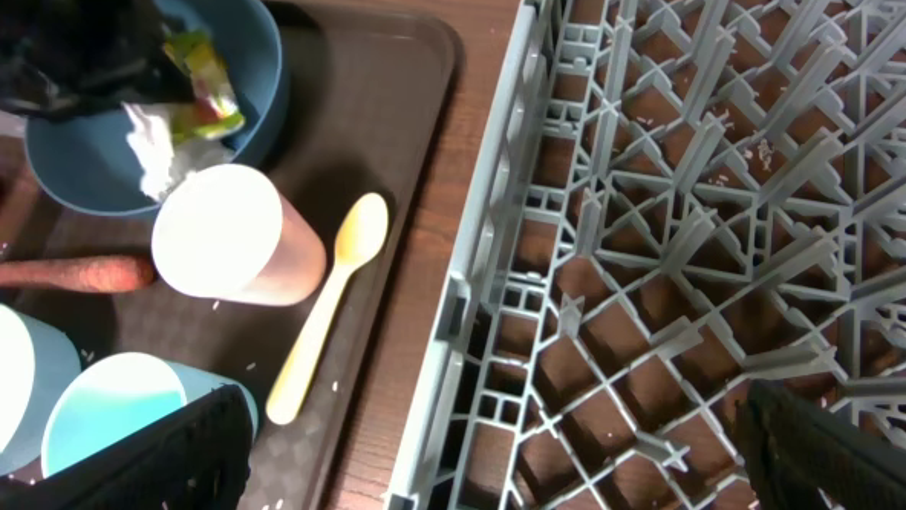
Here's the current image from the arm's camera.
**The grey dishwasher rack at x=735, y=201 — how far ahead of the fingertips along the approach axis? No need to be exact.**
0.22 m or so.

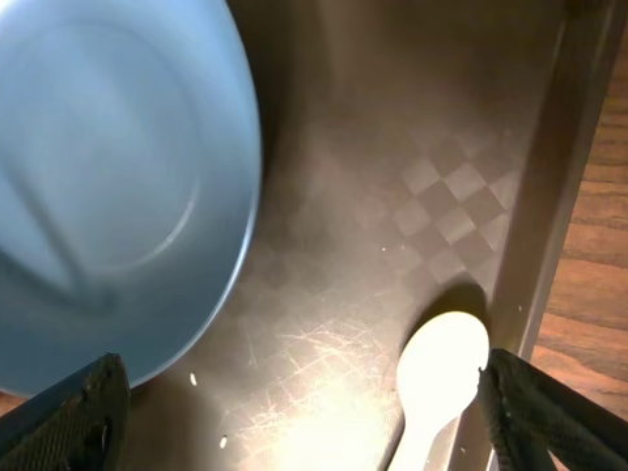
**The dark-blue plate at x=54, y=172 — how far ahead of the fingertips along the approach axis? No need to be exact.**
0.13 m or so.

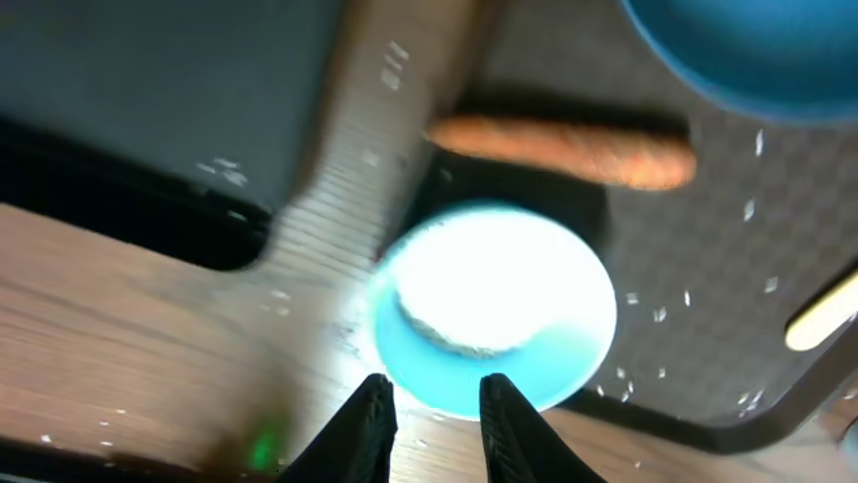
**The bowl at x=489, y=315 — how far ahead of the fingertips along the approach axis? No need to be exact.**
0.14 m or so.

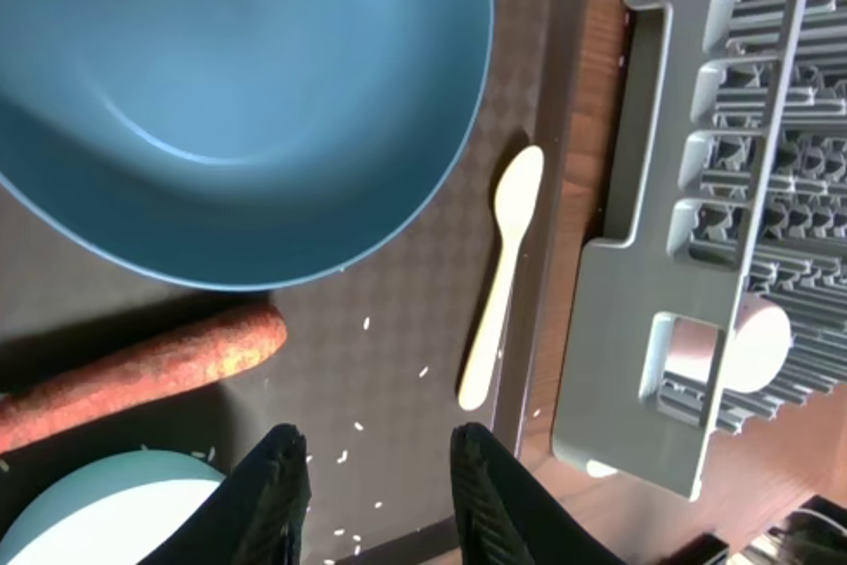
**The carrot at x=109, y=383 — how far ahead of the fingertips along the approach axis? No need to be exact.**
0.09 m or so.

